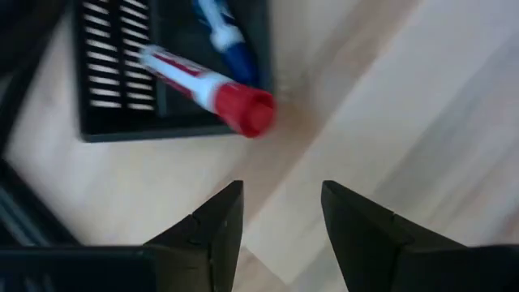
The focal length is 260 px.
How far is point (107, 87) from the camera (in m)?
0.155
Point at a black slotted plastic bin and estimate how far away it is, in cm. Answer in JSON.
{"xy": [132, 109], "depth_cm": 16.5}
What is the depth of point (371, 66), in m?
0.143
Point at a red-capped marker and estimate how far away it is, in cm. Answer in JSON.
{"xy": [242, 104], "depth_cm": 9.5}
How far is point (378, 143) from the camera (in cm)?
14.5
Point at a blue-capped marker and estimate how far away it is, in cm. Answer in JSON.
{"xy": [228, 40], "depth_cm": 14.8}
